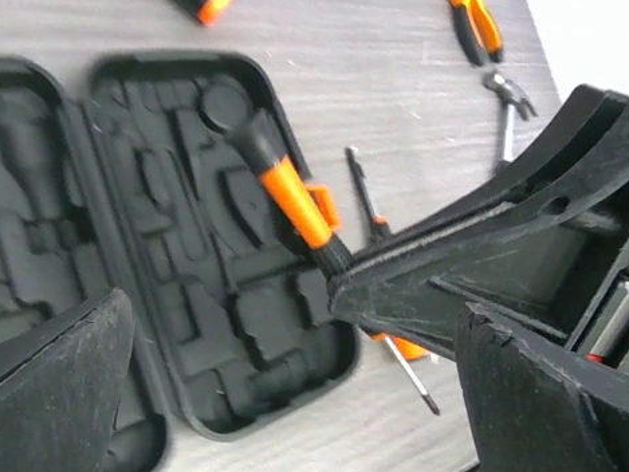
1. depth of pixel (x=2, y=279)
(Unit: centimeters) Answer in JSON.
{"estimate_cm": 30.4}
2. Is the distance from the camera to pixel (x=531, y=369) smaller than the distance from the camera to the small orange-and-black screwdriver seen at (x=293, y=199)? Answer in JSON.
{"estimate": true}
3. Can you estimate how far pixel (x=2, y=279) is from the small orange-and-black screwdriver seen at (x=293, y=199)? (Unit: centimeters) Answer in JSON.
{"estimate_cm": 20.0}
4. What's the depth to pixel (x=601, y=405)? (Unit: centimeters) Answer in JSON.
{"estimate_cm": 8.1}
